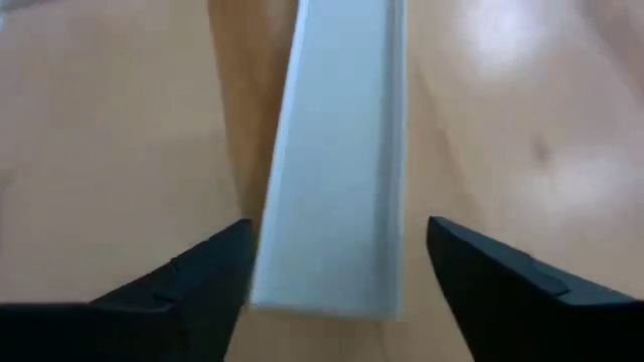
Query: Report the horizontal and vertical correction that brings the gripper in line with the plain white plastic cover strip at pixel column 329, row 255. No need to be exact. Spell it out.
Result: Eight millimetres to the left; fourteen millimetres down.
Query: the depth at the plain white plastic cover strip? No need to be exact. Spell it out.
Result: One hundred twenty-three millimetres.
